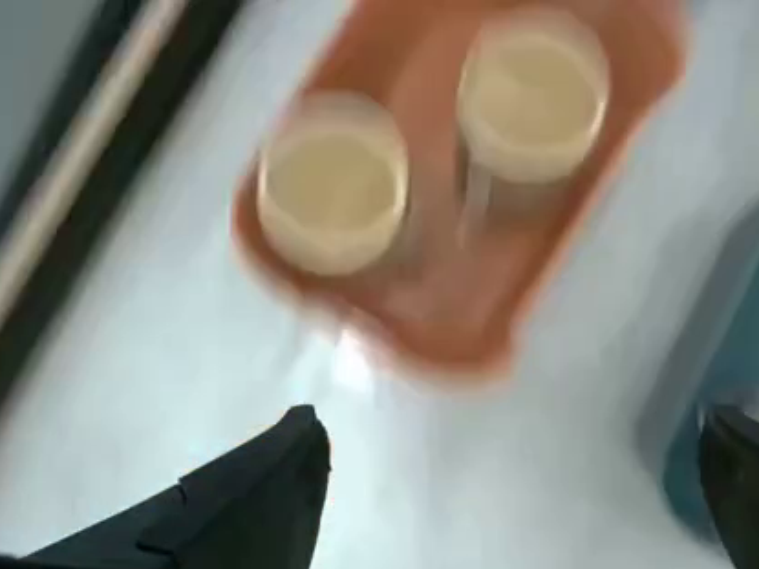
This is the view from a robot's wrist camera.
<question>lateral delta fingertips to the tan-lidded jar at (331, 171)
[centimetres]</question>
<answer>My estimate is 6 cm to the left.</answer>
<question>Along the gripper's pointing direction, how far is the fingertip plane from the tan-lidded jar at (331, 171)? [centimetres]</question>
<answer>Roughly 14 cm.</answer>
